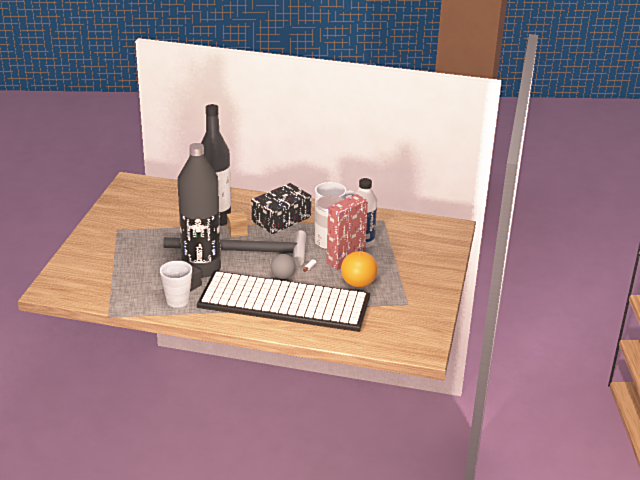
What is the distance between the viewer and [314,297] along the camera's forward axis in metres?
2.352

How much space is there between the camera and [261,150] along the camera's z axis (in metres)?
2.930

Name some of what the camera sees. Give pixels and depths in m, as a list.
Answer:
- bottle (199,213): 2.340 m
- ball (283,266): 2.400 m

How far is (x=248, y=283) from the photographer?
2.390m

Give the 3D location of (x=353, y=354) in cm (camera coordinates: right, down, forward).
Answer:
(6.9, 23.5, 222.1)

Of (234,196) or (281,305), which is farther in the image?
(234,196)

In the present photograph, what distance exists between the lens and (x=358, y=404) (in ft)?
10.457

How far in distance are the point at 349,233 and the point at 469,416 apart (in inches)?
37.88

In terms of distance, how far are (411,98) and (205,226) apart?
70.1 cm

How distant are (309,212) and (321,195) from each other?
0.346ft

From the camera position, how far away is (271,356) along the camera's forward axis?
130.42 inches

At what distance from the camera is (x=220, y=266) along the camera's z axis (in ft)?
8.081

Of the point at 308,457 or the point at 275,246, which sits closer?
the point at 275,246

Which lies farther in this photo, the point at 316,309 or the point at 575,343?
the point at 575,343

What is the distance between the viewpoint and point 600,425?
3137mm

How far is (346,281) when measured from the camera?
2.400 m

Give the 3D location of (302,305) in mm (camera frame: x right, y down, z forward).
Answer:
(-38, 141, 2326)

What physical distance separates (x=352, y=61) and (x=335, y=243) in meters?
2.559
